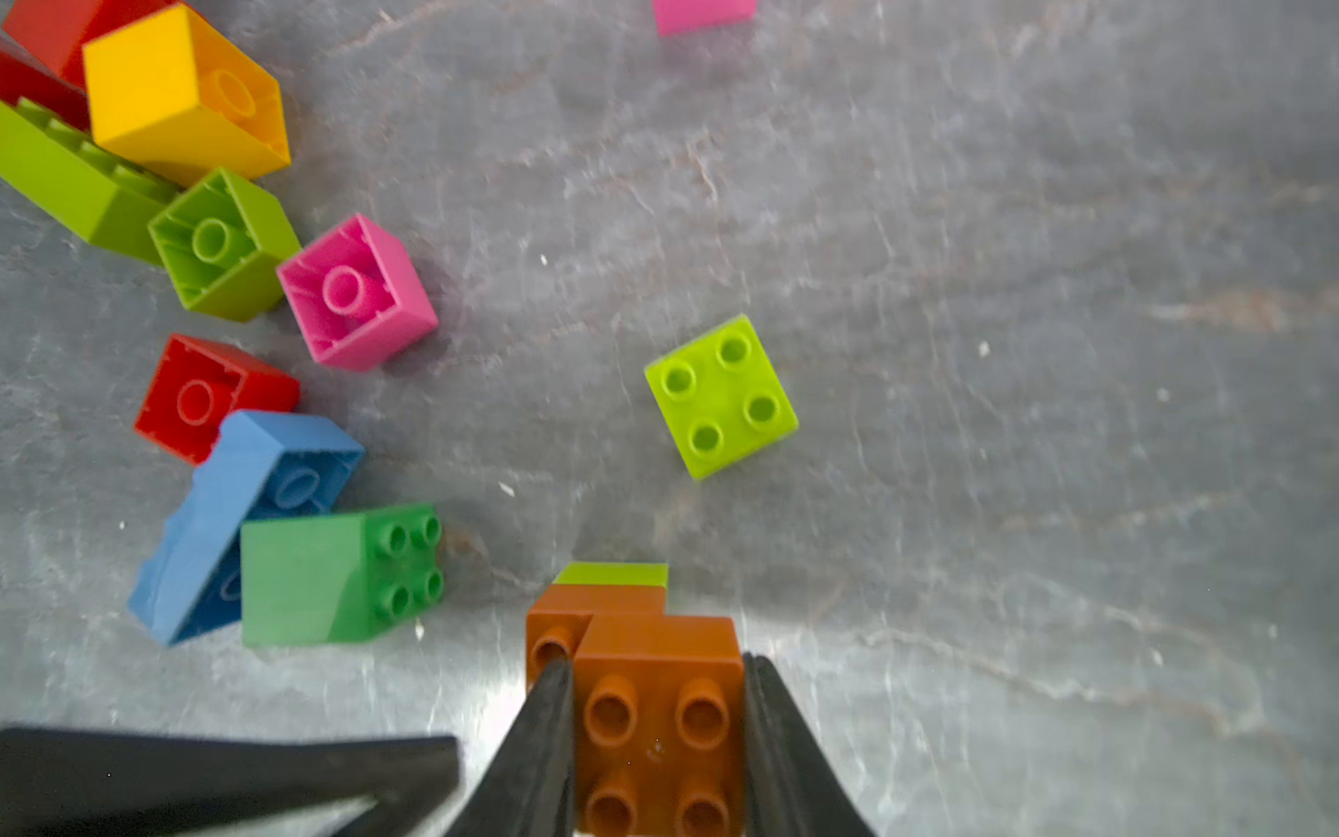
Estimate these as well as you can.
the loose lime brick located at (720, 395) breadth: 32 mm.
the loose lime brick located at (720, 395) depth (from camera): 126 mm.
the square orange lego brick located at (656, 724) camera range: 84 mm.
